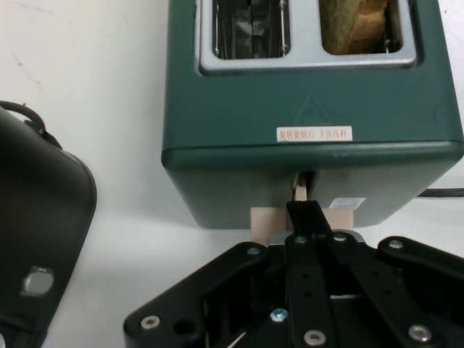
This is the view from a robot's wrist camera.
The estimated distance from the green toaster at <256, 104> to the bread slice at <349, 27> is 3 inches.
